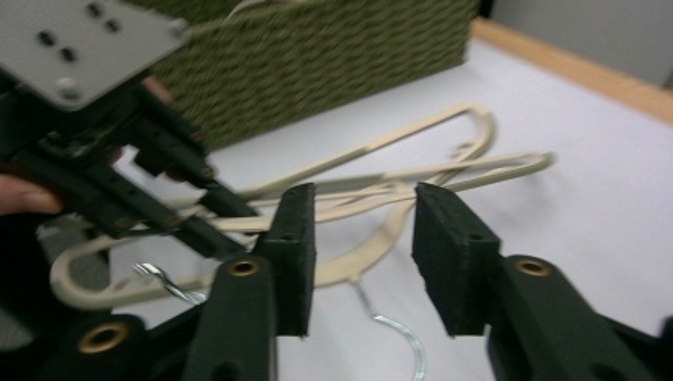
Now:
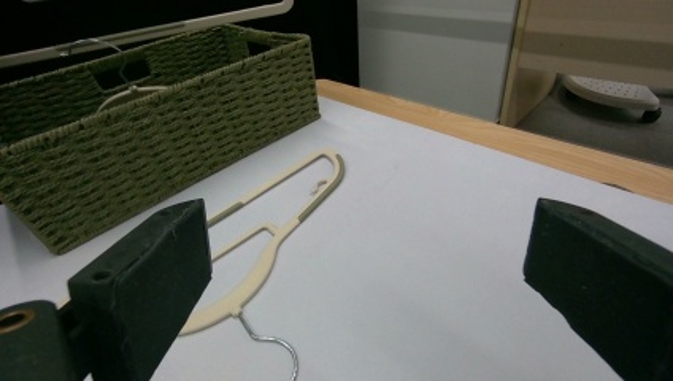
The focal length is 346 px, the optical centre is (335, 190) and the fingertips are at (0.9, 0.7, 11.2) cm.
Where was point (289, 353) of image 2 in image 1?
[411, 347]
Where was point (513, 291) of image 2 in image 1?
out of view
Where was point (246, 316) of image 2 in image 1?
[365, 287]
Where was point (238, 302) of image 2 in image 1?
[359, 268]
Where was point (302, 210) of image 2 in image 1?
[439, 174]
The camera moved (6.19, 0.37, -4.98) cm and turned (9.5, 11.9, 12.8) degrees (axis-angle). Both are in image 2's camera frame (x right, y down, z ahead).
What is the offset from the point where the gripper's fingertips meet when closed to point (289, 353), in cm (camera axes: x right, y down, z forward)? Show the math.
Same point in image 1: (411, 347)
Lens distortion: small
With the camera's turn undone = (411, 347) rotated by (-9.5, -11.9, -12.8) degrees = (383, 400)
Shift in x = 383 - 289 = 94 px
Pixels from centre = 383 - 335 = 48 px
Depth = (focal length × move right - pixels from centre × move ahead) / shift = (346 × 6.19 - 48 × (-4.98)) / 94 = (2141.74 - (-239.04)) / 94 = 2380.78 / 94 = 25.3 cm
Right of the camera = (x - centre x) × depth / focal length = (289 - 335) × 25.3 / 346 = -3.4 cm
Down from the camera = (y - centre y) × depth / focal length = (353 - 190) × 25.3 / 346 = 11.9 cm
Offset = (right, down, depth) - fingertips = (-3.4, 11.9, 25.3) - (0.9, 0.7, 11.2) = (-4.3, 11.2, 14.1) cm
Between the fingers? no
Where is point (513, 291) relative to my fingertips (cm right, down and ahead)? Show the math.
Same point in image 1: out of view, so can't triangulate
Depth ≈ 26.4 cm
Right of the camera ≈ 13.7 cm
Down from the camera ≈ 7.8 cm
Offset = (right, down, depth) - fingertips = (13.7, 7.8, 26.4) - (0.9, 0.7, 11.2) = (12.8, 7.1, 15.2) cm
Between the fingers? no
